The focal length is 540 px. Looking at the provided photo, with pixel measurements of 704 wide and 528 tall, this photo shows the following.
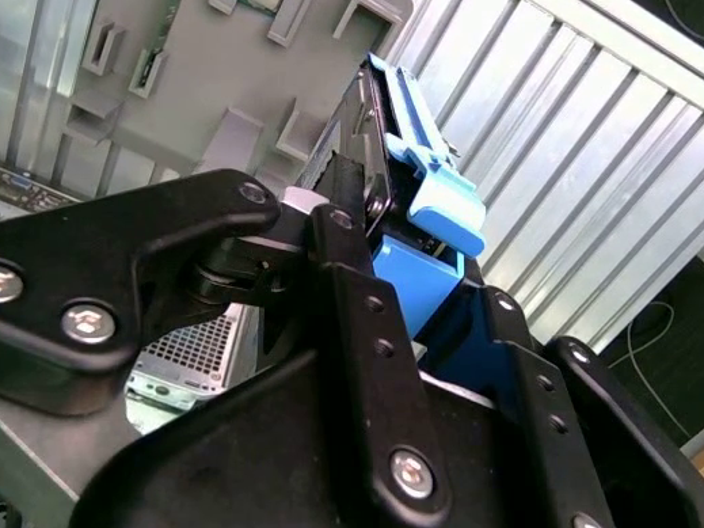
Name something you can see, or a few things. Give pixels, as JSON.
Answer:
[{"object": "disk", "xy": [380, 148]}]

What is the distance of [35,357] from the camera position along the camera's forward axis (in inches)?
2.41

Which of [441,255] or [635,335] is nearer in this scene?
[441,255]

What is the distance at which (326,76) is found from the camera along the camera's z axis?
0.42 metres

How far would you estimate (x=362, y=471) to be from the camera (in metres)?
0.06

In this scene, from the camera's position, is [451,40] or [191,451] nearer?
[191,451]

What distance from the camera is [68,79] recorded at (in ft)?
1.39

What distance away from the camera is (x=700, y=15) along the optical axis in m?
1.18

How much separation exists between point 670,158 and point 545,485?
489 mm

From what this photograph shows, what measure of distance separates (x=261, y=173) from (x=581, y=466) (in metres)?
0.40

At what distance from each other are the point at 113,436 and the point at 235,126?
372mm

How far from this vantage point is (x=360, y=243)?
10.8 cm

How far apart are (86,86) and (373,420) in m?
0.43

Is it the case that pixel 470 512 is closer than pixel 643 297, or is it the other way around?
pixel 470 512

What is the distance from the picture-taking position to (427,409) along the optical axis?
0.246ft

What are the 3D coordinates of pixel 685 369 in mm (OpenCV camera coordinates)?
(1069, 339, 1720)

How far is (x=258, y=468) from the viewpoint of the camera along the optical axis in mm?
64

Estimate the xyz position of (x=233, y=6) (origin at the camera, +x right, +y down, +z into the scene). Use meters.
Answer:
(-0.087, -0.189, 0.386)
